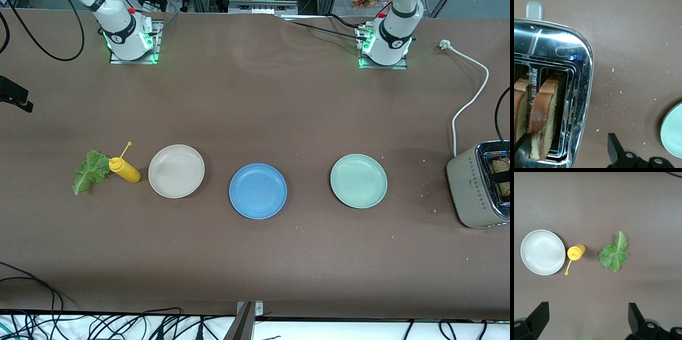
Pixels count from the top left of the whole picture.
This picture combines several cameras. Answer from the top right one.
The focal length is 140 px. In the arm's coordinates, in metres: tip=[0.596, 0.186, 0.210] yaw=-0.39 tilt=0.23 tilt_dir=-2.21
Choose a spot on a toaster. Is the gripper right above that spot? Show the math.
Toaster: pixel (539, 38)
Going straight down, the gripper lands at: (572, 120)
Error right in the picture ≈ -0.037 m
Error up in the picture ≈ 0.114 m
Picture right, in the arm's axes = (cos(yaw), sin(yaw)) = (cos(-0.39), sin(-0.39)) = (0.925, -0.380)
Picture up, in the arm's axes = (-sin(yaw), cos(yaw)) = (0.380, 0.925)
Move = error right × picture right + error up × picture up = -0.037 × (0.925, -0.380) + 0.114 × (0.380, 0.925) = (0.009, 0.120) m
Goal = tip + move = (0.596, 0.186) + (0.009, 0.120) = (0.605, 0.306) m
Length of the move = √(0.009² + 0.120²) = 0.120 m
Lined up (within 0.02 m)? 0.120 ≥ 0.02, so no
